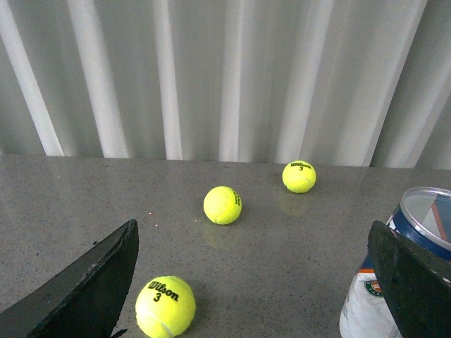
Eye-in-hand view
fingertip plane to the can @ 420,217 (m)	0.103
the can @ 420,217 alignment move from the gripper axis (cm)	right by 15.2, then down by 7.7
